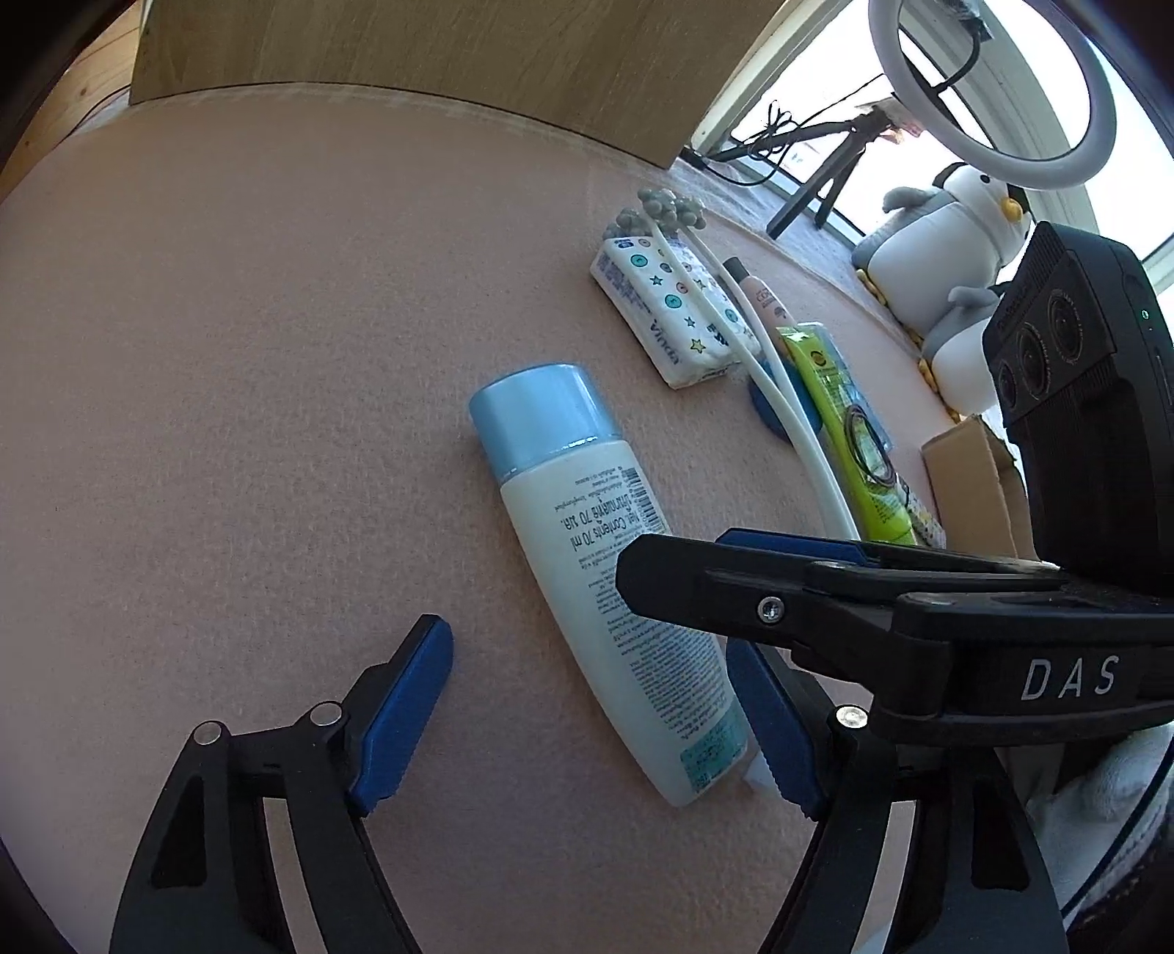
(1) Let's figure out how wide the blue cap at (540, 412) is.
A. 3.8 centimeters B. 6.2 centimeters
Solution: A
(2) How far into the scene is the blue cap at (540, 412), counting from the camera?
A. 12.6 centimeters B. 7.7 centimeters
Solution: A
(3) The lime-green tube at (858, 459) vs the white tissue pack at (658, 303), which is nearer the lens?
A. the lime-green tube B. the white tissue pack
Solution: B
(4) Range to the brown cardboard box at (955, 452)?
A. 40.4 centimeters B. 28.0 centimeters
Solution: B
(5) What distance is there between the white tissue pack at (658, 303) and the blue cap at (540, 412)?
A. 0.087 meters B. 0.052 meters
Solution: A
